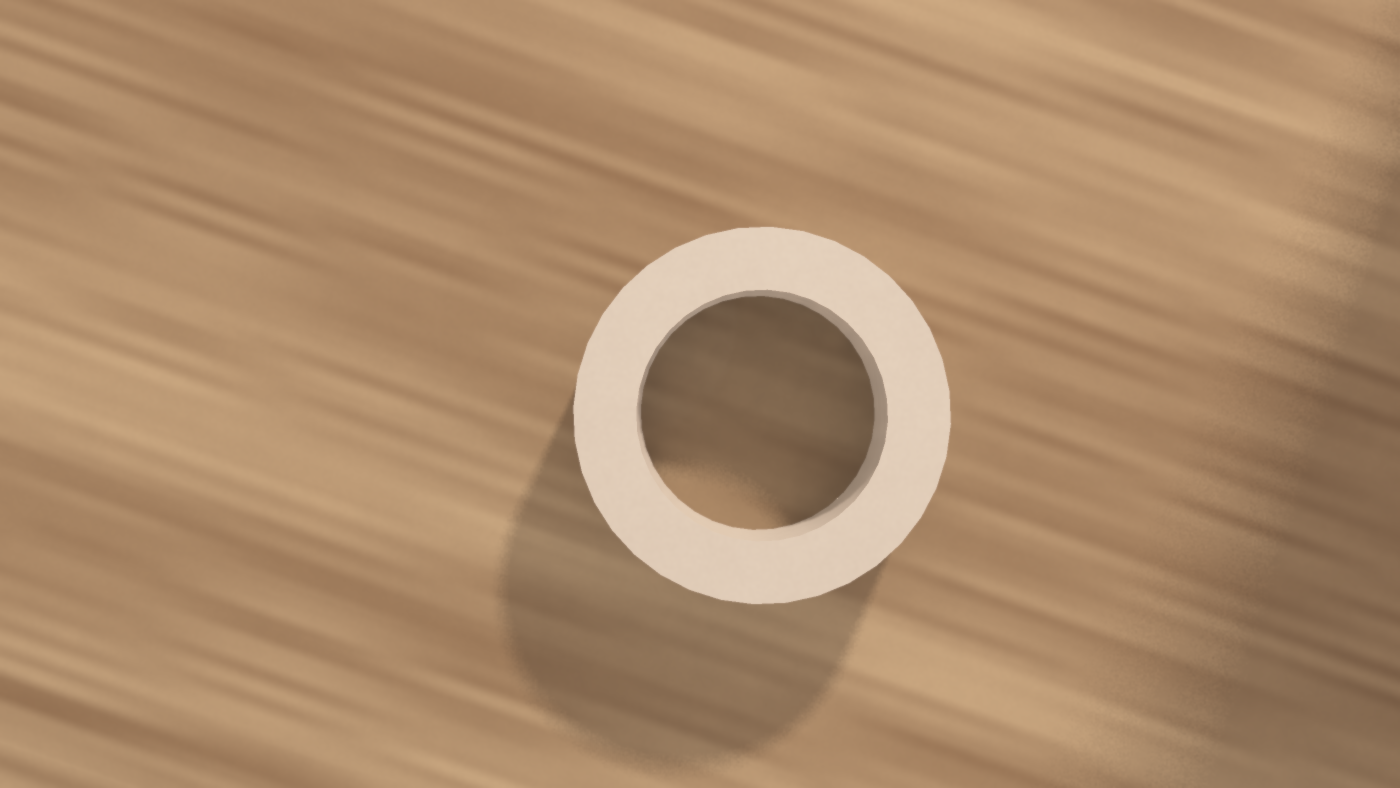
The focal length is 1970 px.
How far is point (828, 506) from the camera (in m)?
0.268
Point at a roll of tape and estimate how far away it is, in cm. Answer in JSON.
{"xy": [881, 476], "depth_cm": 25.0}
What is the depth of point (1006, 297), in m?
0.269
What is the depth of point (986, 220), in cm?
26.9
